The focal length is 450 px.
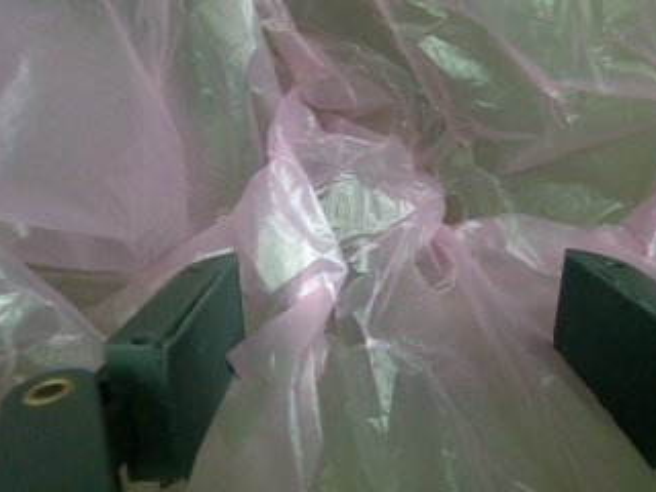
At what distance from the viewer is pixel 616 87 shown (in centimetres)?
9.2

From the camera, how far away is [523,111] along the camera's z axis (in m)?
0.121

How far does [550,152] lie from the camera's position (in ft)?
0.414

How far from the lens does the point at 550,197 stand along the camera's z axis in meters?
0.136

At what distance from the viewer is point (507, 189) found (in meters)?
0.142

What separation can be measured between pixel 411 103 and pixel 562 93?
51mm

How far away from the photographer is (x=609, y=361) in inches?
2.93

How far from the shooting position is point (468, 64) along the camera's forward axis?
12.2 centimetres

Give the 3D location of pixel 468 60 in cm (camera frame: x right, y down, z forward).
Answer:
(3.9, -5.2, 12.1)

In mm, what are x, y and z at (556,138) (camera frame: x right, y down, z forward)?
(64, -30, 120)

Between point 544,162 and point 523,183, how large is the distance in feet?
0.034

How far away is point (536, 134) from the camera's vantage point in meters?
0.124

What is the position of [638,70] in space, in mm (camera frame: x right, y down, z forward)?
(65, -37, 87)

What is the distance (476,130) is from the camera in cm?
13.7
